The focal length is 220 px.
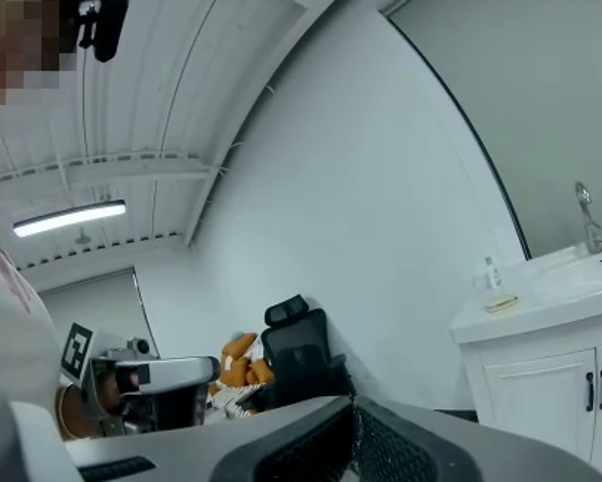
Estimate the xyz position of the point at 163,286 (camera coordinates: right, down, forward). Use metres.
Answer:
(-2.314, 0.654, 3.547)

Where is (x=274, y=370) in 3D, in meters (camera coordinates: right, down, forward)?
(-0.218, 0.884, 1.408)

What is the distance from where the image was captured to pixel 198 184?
2993mm

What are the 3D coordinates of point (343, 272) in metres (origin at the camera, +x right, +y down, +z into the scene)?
(0.268, 0.198, 1.391)

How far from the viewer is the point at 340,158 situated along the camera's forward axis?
1.349 metres

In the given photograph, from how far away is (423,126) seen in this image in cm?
94.2

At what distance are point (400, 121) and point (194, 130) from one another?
2.011 metres

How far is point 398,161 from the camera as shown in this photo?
3.471 ft

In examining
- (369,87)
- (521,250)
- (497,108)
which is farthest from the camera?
(369,87)

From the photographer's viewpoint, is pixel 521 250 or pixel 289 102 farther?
pixel 289 102

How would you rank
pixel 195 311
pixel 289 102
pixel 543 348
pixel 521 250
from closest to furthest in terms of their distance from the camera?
pixel 543 348, pixel 521 250, pixel 289 102, pixel 195 311

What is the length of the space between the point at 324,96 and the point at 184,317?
11.782 ft

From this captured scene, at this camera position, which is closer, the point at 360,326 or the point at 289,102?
the point at 360,326

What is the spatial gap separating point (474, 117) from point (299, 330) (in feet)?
5.535

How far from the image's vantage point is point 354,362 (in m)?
1.371

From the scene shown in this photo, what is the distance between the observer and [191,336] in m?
3.343

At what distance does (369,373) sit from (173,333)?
323.5 cm

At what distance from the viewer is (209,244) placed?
11.065 feet

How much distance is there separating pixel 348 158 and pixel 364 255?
57.6 cm

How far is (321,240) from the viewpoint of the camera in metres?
1.527

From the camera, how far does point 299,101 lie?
5.302ft

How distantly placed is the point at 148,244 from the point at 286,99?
10.923 ft

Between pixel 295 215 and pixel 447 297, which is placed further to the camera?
pixel 295 215
